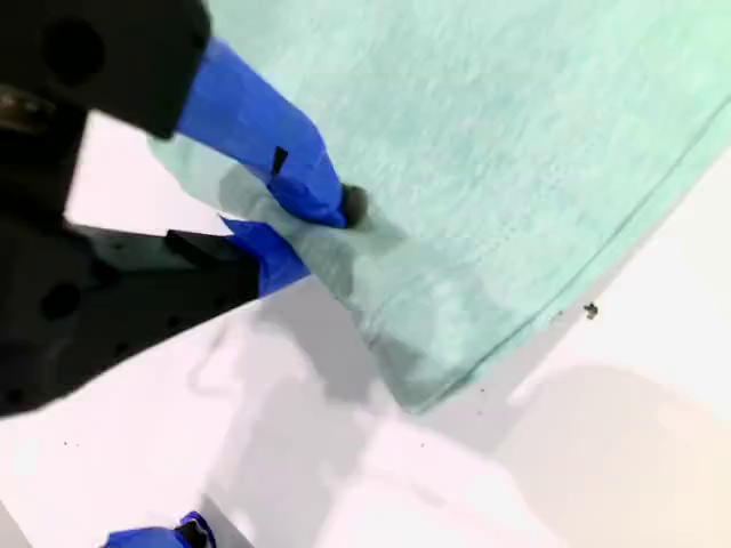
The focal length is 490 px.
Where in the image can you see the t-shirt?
(515, 150)

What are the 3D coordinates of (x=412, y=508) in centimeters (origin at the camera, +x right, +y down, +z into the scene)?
(0.7, 8.4, 15.6)

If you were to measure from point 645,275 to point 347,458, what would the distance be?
0.114 meters

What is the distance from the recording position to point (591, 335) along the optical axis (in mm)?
133

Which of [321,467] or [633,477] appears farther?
[321,467]

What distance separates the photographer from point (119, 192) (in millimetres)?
243

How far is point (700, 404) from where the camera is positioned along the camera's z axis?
121 millimetres

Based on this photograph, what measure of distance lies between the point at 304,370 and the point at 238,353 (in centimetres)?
3.5

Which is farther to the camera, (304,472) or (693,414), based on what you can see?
(304,472)

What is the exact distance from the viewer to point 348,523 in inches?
6.58

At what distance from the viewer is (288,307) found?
18.9 centimetres

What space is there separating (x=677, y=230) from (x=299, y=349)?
13.0cm

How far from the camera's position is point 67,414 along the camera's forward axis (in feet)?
0.855

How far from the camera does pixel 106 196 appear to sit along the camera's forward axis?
248 millimetres

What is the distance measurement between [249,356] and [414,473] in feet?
0.269

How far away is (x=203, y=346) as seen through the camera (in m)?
0.211

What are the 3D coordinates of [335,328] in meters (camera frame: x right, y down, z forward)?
(-0.020, 0.026, 0.178)

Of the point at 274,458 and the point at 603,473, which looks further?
the point at 274,458
